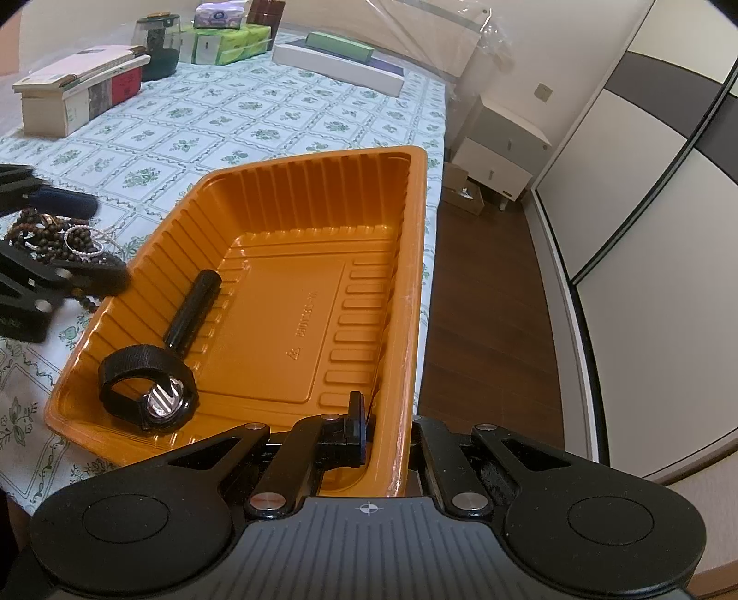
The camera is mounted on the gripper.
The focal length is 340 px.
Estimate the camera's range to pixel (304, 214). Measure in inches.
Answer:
Close to 11.3 inches.
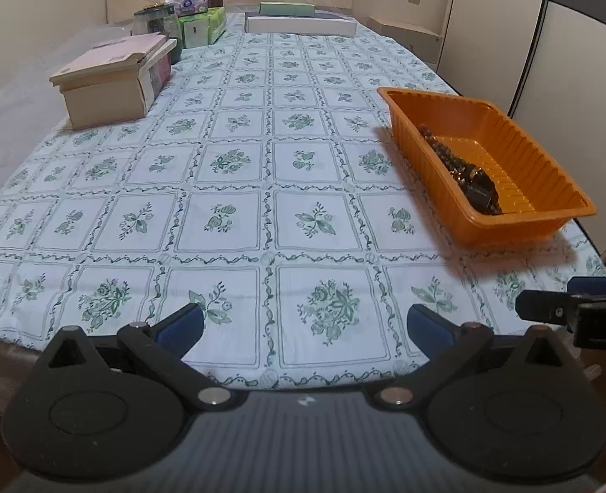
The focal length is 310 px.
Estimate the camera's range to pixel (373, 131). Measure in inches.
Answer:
Close to 15.8 inches.
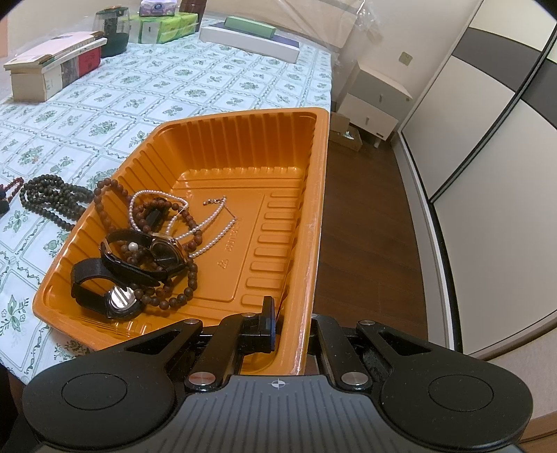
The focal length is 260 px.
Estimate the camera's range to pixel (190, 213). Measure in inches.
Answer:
Close to 9.8 inches.
